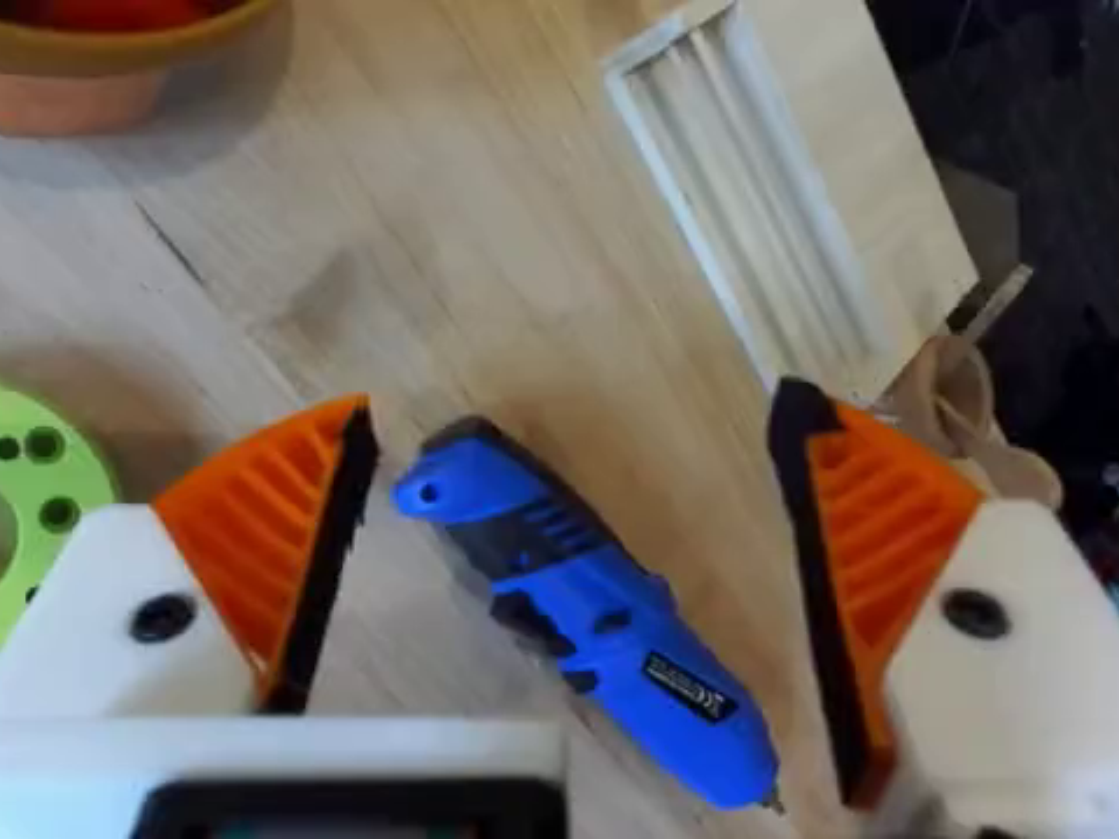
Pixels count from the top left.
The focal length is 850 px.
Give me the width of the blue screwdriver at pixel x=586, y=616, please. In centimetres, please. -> 5.0 cm
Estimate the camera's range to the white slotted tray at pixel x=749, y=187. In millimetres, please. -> 376 mm, roughly.
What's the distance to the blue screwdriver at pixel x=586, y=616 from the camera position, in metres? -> 0.298 m, roughly.
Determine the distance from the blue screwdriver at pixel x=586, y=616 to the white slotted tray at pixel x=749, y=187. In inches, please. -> Approximately 7.9 in.
